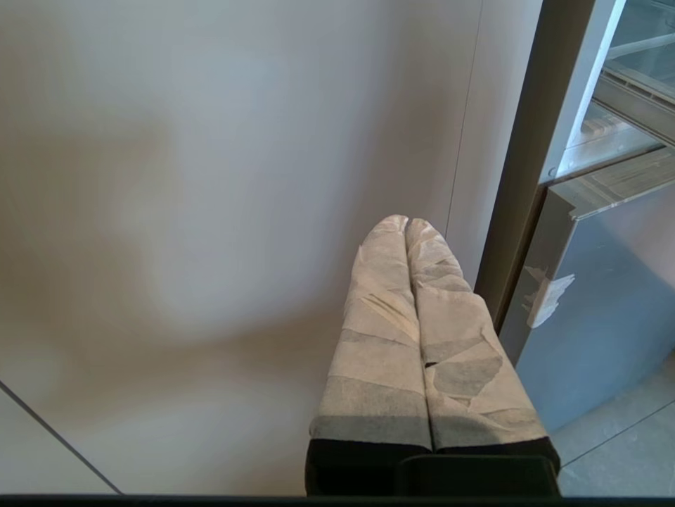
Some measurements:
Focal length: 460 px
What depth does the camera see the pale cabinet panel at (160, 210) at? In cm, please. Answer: 36.2 cm
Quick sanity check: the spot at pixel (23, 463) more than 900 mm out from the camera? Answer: no
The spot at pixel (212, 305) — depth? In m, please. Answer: 0.449 m
